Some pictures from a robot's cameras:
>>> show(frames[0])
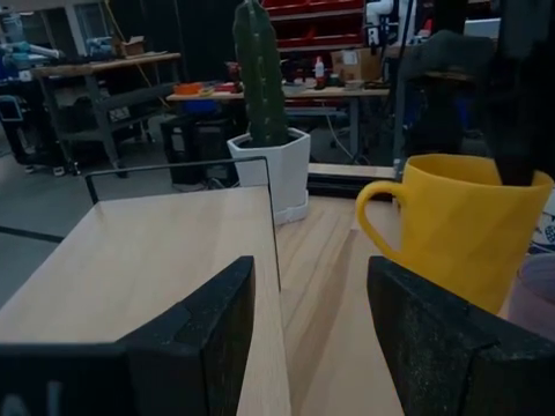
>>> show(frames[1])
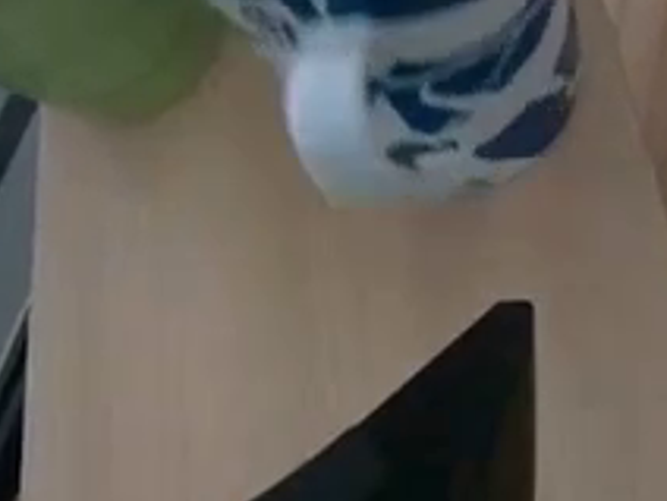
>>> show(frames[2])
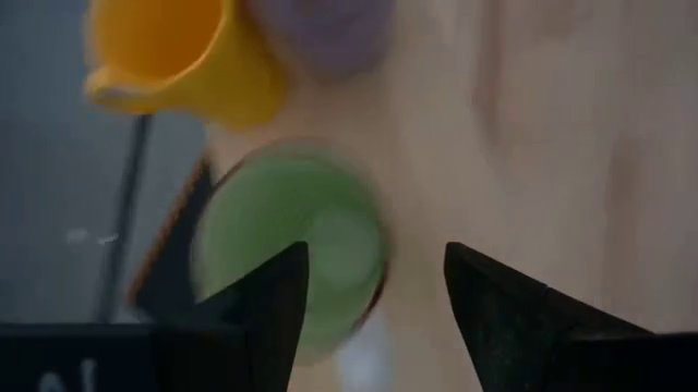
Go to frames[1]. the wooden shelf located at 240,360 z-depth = 30 centimeters
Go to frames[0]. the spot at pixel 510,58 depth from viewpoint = 23 centimeters
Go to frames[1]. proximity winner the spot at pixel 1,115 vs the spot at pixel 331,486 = The spot at pixel 331,486
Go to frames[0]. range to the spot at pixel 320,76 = 308 centimeters
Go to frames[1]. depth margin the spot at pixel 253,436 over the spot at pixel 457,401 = 21 centimeters
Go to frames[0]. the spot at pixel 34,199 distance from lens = 286 centimeters
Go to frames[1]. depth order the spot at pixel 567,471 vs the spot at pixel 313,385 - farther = The spot at pixel 313,385
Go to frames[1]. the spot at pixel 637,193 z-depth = 27 centimeters
